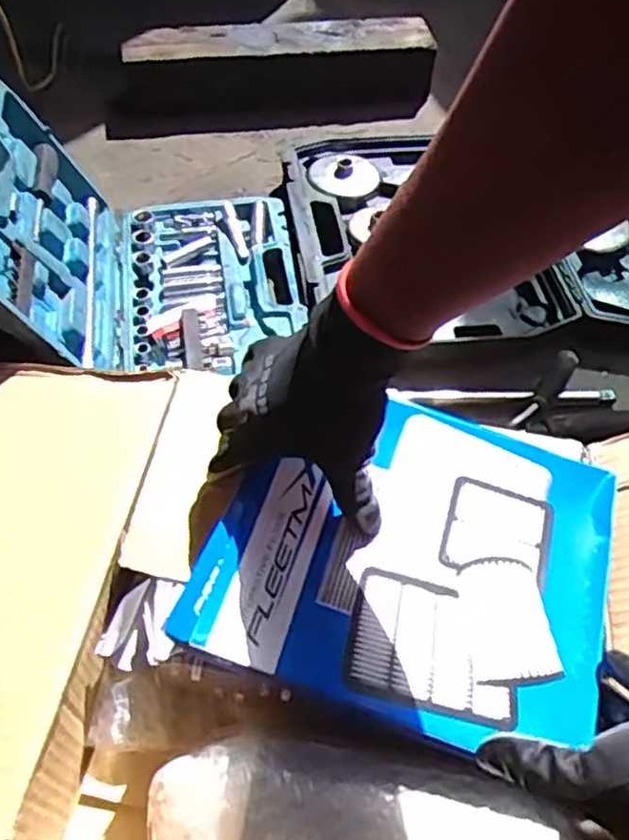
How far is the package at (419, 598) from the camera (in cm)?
45.0
